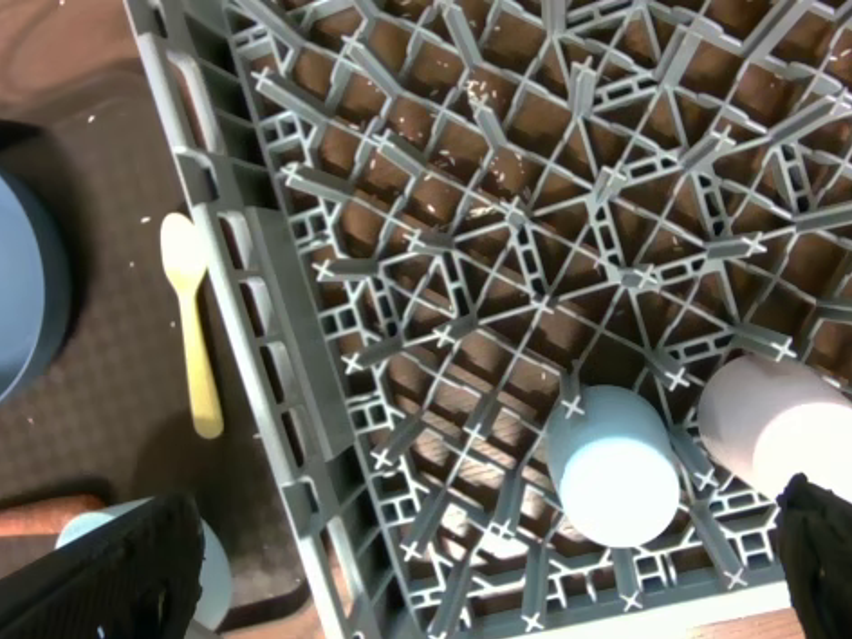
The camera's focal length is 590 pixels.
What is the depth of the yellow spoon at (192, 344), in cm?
42.0
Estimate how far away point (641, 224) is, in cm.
36.6
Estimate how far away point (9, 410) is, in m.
0.451
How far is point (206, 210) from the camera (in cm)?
31.2
